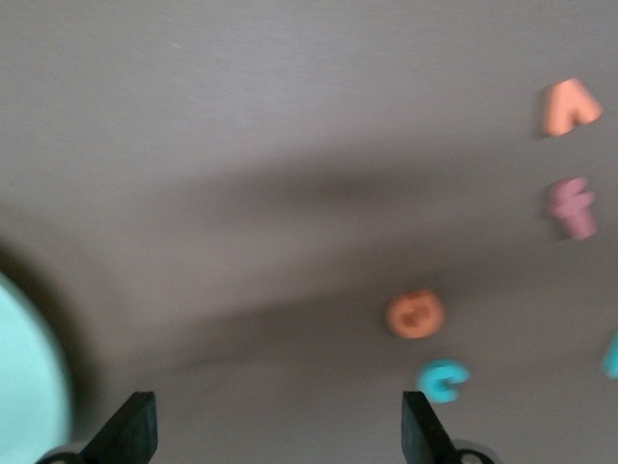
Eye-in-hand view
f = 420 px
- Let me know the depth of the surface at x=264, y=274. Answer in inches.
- approx. 8.9in
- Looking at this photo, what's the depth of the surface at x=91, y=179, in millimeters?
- approx. 212mm
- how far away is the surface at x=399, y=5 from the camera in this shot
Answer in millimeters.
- approx. 196mm
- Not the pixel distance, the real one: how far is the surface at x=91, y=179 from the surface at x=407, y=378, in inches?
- approx. 8.1in
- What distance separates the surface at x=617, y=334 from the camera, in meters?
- approx. 0.240m
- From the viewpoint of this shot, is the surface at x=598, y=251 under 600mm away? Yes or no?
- yes
